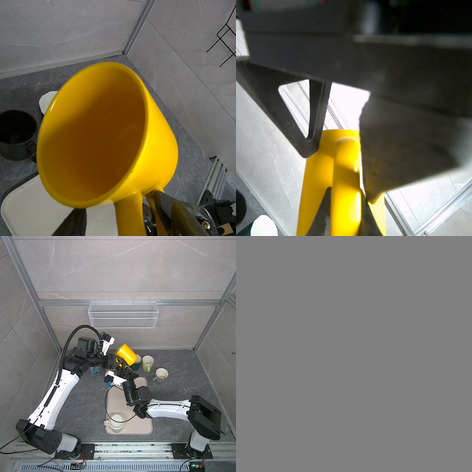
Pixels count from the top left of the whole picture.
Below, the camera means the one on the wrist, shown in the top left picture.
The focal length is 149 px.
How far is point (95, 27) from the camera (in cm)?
59.0
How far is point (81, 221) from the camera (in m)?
0.08
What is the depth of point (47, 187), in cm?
8.3
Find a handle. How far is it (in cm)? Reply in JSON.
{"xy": [130, 230], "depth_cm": 7.2}
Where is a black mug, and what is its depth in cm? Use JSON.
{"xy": [13, 134], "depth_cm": 37.2}
